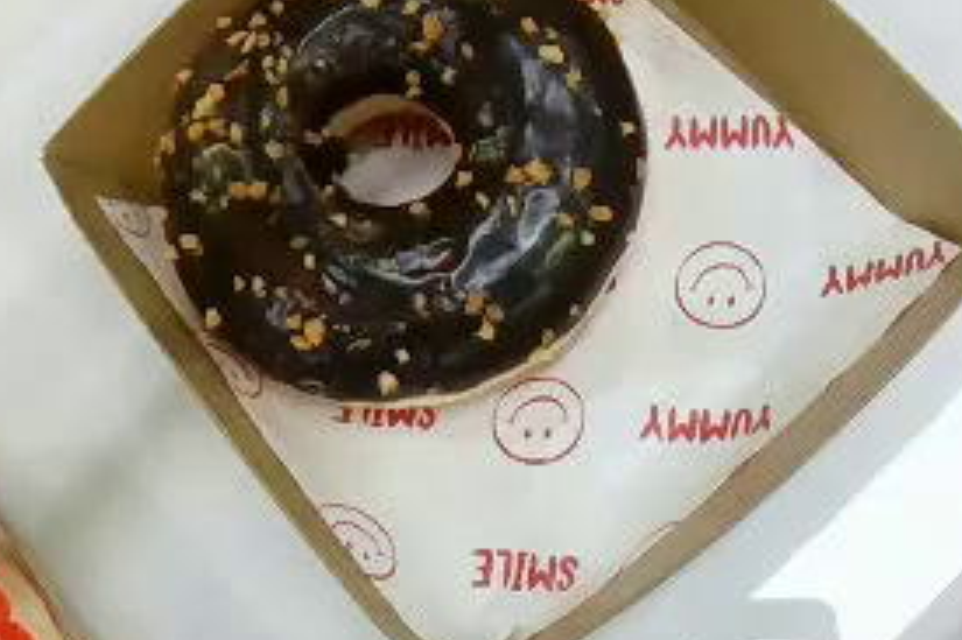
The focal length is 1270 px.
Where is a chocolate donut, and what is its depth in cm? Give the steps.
Location: (348, 295)
Endpoints: (165, 191), (642, 143)
Apparent span = √((642 - 165)² + (191 - 143)²) = 479 px
Physical span ≈ 8.9 cm
Distance = focal length × physical span / apparent span = 1270 × 8.9 / 479 = 23.6 cm
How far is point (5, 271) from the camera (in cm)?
27.4
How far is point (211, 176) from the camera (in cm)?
22.9
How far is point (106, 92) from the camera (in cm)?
24.3
